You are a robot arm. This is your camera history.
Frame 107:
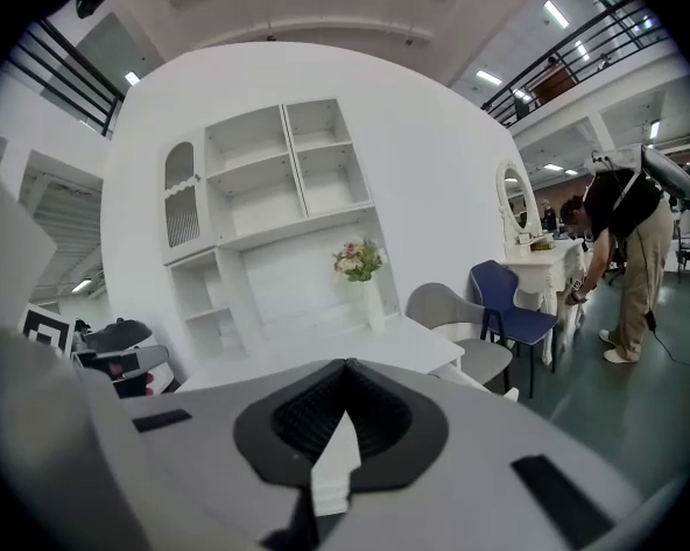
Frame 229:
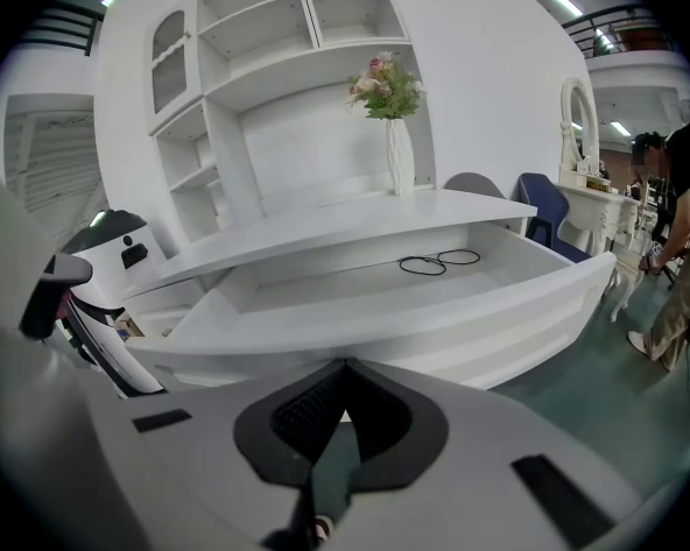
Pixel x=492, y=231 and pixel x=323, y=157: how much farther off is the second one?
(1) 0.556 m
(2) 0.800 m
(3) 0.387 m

(3) 0.387 m

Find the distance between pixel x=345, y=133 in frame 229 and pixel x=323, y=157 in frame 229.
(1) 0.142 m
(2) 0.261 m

(1) 0.142 m

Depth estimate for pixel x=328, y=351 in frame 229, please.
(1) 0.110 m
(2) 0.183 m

(1) 0.110 m

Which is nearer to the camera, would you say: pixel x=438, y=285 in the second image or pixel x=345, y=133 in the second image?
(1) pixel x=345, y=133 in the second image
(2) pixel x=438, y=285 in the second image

(2) pixel x=438, y=285 in the second image

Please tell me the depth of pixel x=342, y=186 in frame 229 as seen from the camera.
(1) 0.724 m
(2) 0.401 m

(1) 0.724 m

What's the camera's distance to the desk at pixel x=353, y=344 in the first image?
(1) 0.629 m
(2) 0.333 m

(1) 0.629 m

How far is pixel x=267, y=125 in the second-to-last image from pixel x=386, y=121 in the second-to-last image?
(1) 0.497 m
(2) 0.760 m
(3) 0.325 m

(2) 0.760 m

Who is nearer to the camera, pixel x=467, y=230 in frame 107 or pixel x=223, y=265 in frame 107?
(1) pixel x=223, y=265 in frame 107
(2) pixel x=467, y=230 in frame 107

(1) pixel x=223, y=265 in frame 107

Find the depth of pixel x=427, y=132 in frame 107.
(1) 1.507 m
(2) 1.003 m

(2) 1.003 m

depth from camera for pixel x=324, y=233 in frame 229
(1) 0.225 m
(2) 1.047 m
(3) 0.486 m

(1) 0.225 m

